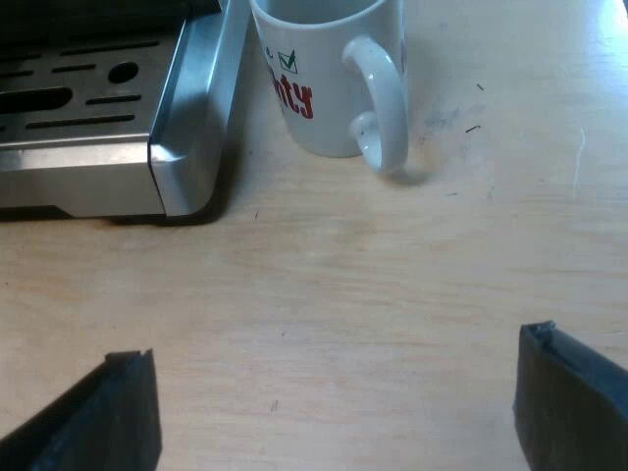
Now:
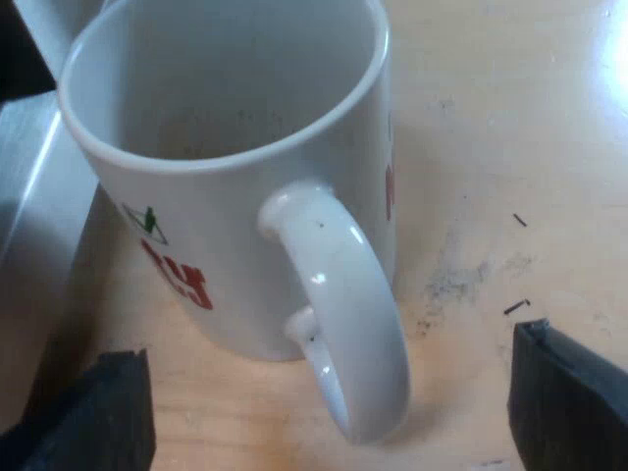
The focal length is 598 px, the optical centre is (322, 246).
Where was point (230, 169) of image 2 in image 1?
[332, 28]
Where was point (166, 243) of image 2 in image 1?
[296, 73]
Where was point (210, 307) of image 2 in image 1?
[311, 117]
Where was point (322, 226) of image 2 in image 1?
[372, 51]
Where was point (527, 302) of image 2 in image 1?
[479, 126]
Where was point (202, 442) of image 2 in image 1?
[304, 192]
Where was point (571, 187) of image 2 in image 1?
[511, 69]
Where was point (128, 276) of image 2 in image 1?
[255, 121]
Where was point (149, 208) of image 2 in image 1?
[293, 50]
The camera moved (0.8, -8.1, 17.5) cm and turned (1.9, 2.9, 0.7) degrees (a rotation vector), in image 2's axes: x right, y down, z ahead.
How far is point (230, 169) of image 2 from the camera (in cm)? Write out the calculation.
Same point in image 1: (332, 28)
Lens distortion: small
Without the rotation = (332, 28) rotated by (-1.9, -2.9, -0.7) degrees = (299, 50)
Parallax in y = 50 − 169 = -119 px
Pixels from centre = 50 − 246 = -196 px
Depth = (focal length × move down − pixels from centre × move ahead) ÷ parallax = (598 × (-8.1) − (-196) × 17.5) ÷ (-119) = (-4843.8 − (-3430)) ÷ (-119) = -1413.8 ÷ (-119) = 11.9 cm
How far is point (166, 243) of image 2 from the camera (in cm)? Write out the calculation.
Same point in image 1: (296, 73)
Lens distortion: small
Without the rotation = (296, 73) rotated by (-1.9, -2.9, -0.7) degrees = (264, 94)
Parallax in y = 94 − 243 = -149 px
Pixels from centre = 94 − 246 = -152 px
Depth = (focal length × move down − pixels from centre × move ahead) ÷ parallax = (598 × (-8.1) − (-152) × 17.5) ÷ (-149) = (-4843.8 − (-2660)) ÷ (-149) = -2183.8 ÷ (-149) = 14.7 cm
